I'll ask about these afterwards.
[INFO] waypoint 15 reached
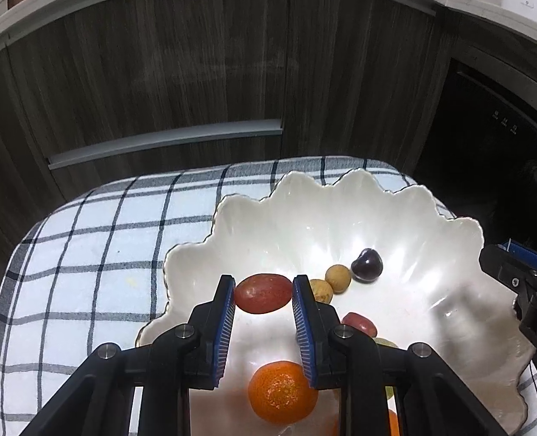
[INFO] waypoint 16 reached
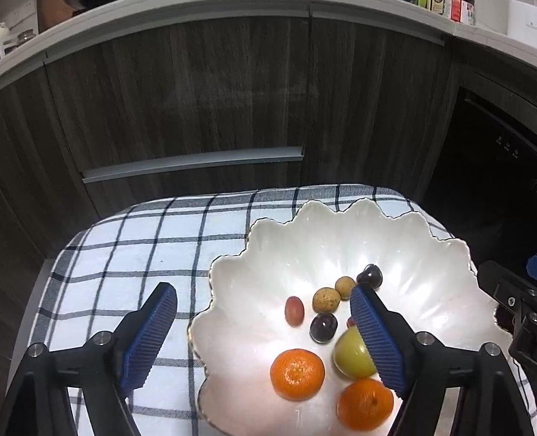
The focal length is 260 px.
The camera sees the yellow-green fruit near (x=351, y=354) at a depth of 17.5 centimeters.
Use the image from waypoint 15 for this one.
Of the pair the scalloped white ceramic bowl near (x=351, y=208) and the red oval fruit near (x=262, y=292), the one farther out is the scalloped white ceramic bowl.
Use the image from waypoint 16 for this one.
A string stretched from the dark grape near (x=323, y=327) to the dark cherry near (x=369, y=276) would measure 7.7 centimeters.
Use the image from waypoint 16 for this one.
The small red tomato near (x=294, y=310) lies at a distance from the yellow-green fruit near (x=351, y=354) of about 7.6 centimeters.
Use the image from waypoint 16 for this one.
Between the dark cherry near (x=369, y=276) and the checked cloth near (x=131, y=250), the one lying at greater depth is the checked cloth.
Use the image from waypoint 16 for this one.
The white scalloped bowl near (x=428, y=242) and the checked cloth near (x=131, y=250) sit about 36.0 centimeters from each other.
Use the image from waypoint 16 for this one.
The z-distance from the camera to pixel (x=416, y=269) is 25.5 centimeters.
